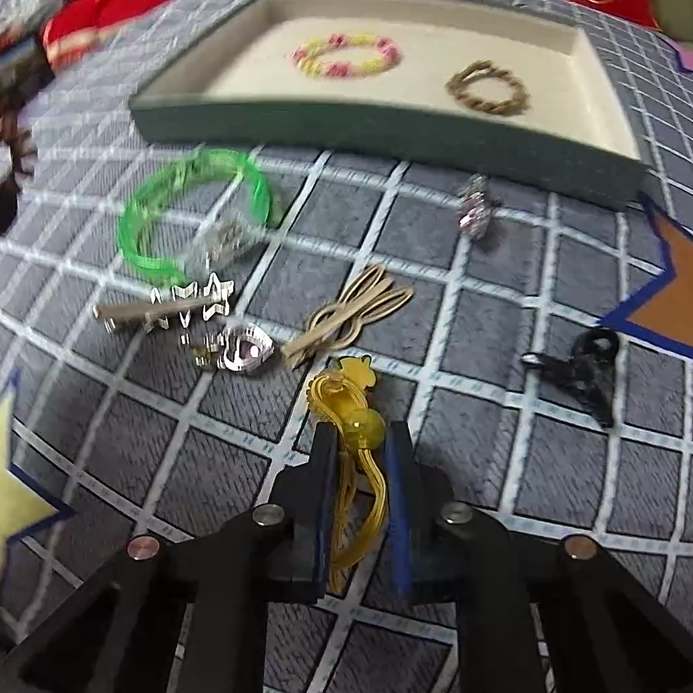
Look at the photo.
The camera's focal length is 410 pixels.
[request] Sliding the heart pendant toward the beige clip near column 350, row 316? Push it right or left, as the camera sees it?
[reply] right
[request] Spin the picture a full turn in its own plane. Which side of the heart pendant is the beige clip near column 350, row 316 on then, left or right?
[reply] right
